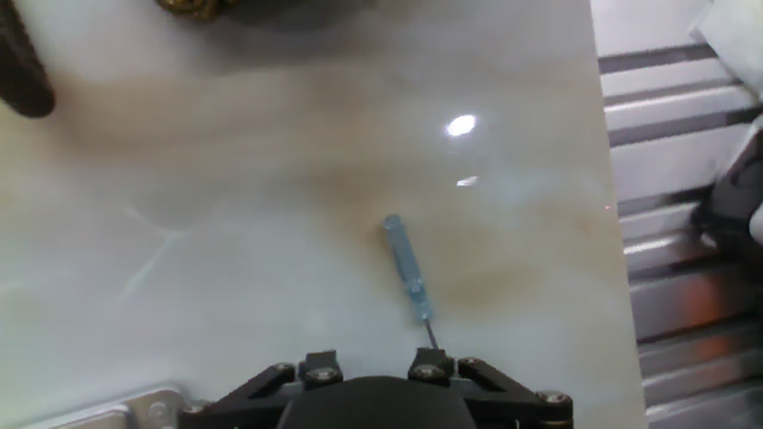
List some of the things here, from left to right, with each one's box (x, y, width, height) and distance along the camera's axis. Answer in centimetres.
1. black plastic object: [0, 0, 56, 118], 18.1 cm
2. blue screwdriver: [383, 214, 56, 135], 27.4 cm
3. black plastic object: [691, 132, 72, 149], 29.0 cm

